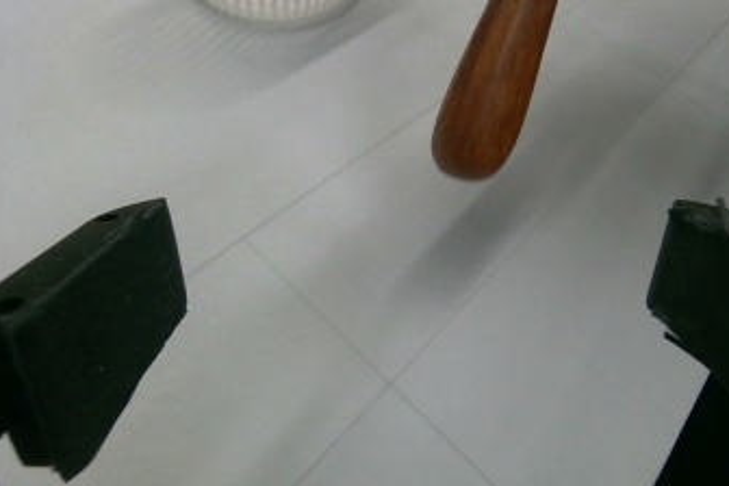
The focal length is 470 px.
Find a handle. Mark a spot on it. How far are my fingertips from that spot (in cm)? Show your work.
Where the fingertips would meet: at (407, 240), depth ≈ 10.8 cm
Handle: at (491, 92), depth ≈ 15.7 cm
Ahead = object depth - fingertip depth = 15.7 - 10.8 = 4.9 cm
Right of the fingertips ≈ 3.0 cm
Down from the fingertips ≈ -5.2 cm
Distance = sqrt(ahead^2 + right^2 + down^2) = sqrt(4.9^2 + 3.0^2 + (-5.2)^2) = 7.7 cm
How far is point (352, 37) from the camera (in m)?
0.295
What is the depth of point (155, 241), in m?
0.079
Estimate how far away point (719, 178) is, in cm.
30.0
